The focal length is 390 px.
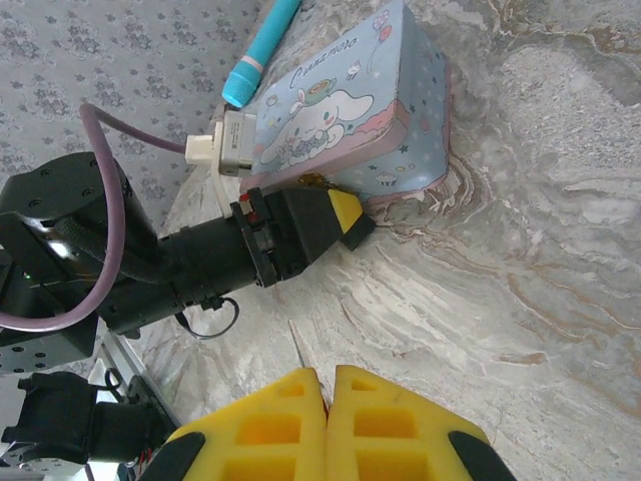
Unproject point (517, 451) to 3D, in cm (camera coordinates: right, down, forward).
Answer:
(10.1, 10.8, 20.0)

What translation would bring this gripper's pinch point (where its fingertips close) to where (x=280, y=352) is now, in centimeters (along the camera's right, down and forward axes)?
(-3.8, 6.6, 26.4)

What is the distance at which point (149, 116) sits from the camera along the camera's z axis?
708 millimetres

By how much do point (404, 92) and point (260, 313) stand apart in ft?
0.83

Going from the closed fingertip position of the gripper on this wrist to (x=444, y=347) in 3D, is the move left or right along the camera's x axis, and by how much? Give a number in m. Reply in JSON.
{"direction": "right", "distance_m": 0.077}

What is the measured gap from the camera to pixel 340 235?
28.3cm

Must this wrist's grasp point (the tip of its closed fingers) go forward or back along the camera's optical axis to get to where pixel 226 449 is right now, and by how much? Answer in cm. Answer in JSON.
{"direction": "back", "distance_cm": 3.4}

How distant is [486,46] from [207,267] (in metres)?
0.28

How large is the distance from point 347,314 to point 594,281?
0.564 ft

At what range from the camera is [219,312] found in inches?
17.98

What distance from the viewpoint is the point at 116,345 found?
660 mm

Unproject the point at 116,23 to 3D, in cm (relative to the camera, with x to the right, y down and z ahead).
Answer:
(-34.9, -36.9, 65.7)

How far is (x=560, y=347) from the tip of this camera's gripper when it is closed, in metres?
0.17

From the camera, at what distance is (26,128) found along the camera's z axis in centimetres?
60.2

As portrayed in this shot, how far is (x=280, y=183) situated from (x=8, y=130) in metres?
0.54

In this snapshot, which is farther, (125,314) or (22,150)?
(22,150)

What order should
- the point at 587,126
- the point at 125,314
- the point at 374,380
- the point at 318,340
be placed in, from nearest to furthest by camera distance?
1. the point at 374,380
2. the point at 587,126
3. the point at 125,314
4. the point at 318,340

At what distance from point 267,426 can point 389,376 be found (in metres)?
0.21

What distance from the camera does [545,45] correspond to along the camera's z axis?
0.28 meters

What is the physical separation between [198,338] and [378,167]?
1.037 feet

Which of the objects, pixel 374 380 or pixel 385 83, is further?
pixel 385 83

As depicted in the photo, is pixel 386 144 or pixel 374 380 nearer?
pixel 374 380

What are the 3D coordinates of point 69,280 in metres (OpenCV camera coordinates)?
(-0.149, 0.023, 0.229)

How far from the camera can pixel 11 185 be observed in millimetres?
207

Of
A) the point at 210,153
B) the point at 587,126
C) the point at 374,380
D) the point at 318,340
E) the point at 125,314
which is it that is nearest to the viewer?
the point at 374,380

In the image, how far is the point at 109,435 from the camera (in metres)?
0.41

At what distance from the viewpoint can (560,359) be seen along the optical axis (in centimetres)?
20.1
